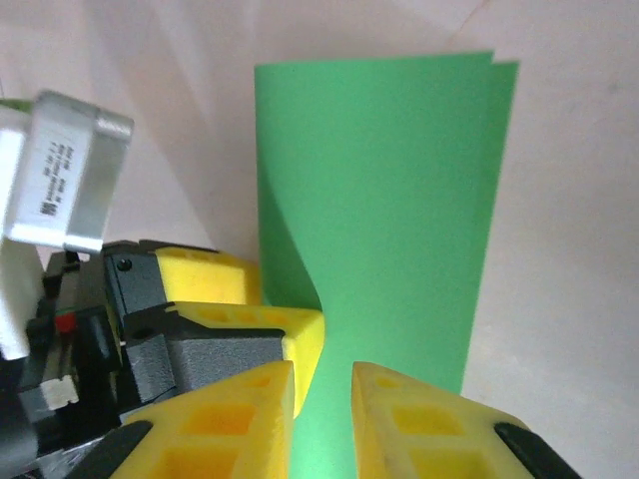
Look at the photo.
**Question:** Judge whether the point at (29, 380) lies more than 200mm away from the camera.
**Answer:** no

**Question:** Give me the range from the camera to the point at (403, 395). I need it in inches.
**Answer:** 2.9in from the camera.

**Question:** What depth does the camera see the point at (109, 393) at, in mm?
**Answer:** Approximately 119mm.

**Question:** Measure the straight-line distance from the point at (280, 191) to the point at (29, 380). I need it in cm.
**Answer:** That's roughly 11.0cm.

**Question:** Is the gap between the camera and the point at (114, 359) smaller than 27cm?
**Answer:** yes

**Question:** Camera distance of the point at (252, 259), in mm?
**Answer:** The point at (252, 259) sits about 208mm away.

